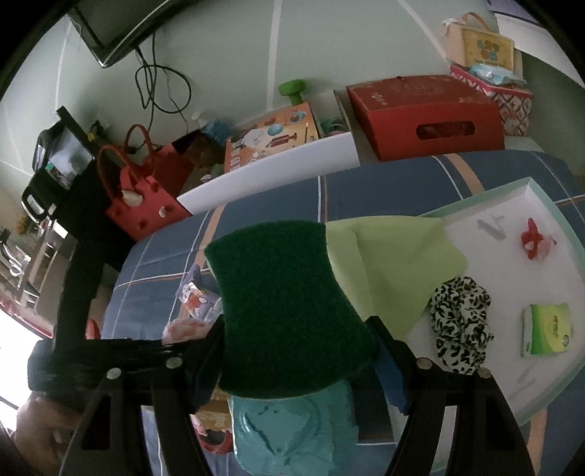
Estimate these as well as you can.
Report the point-to-point distance between the surface at <135, 321> and the surface at <229, 314>. In centimeters, please. Number only.
37.5
Let me know the depth of the green sponge. In centimeters, please. Number only. If something is missing from the image, reply "missing".
10.2
how far away is the surface at <370, 339> from the camera in this shot
In centimeters, please. Number only.
9.4
